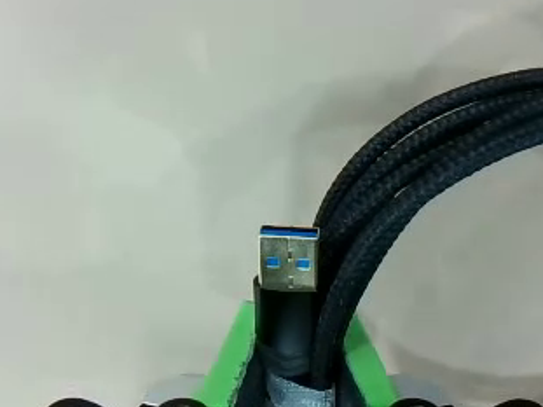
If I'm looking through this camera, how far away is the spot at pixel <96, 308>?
21.6 cm
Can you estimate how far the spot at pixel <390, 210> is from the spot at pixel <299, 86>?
6.0 cm
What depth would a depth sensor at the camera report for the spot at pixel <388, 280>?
18.9 cm
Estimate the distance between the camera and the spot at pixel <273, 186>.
18.5 cm
